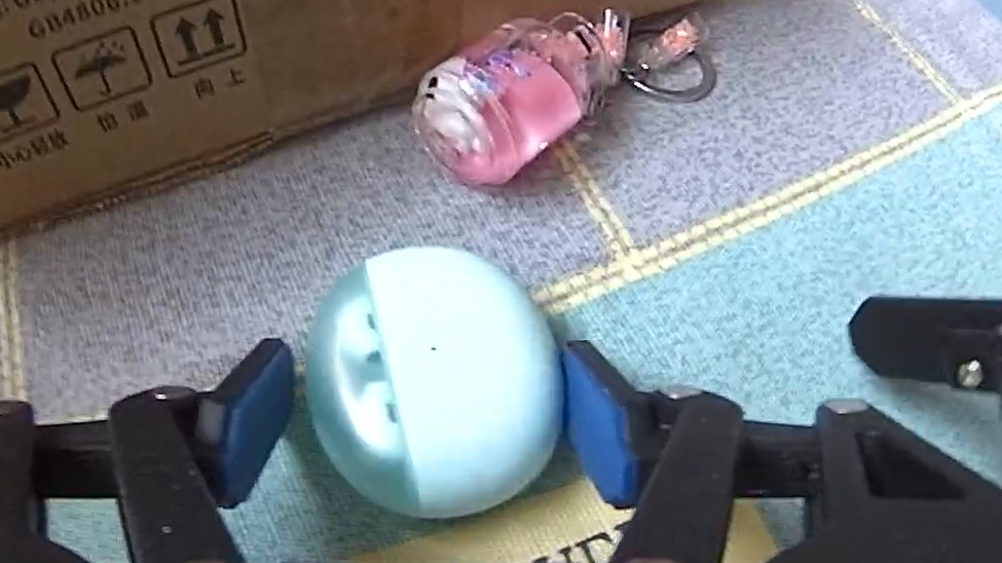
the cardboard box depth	16.0 cm
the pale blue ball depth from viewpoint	13.4 cm
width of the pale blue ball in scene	4.8 cm
